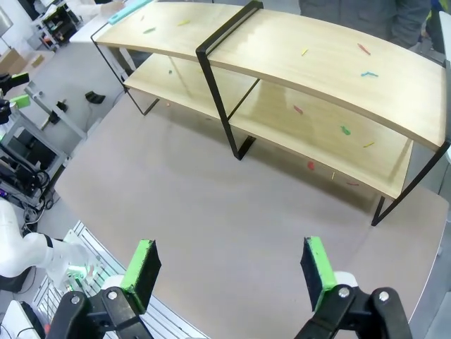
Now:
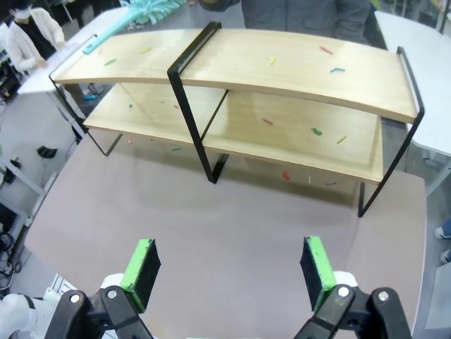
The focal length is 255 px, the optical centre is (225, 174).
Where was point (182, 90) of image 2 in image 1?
[209, 70]
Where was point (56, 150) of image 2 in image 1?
[104, 97]
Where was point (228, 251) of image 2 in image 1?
[237, 228]
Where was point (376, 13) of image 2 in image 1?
[440, 13]
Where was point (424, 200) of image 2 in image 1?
[443, 226]
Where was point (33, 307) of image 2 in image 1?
[51, 246]
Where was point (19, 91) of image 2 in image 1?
[70, 39]
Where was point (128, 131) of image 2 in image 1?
[163, 97]
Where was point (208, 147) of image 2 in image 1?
[234, 127]
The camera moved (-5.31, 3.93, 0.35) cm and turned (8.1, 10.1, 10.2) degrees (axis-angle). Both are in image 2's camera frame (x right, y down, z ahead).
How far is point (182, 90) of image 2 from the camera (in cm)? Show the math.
In image 1: (209, 70)
Lens distortion: too large to triangulate
Estimated depth ~ 42.6 cm
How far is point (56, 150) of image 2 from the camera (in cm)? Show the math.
In image 1: (104, 97)
Lens distortion: too large to triangulate
Estimated depth ~ 215.2 cm
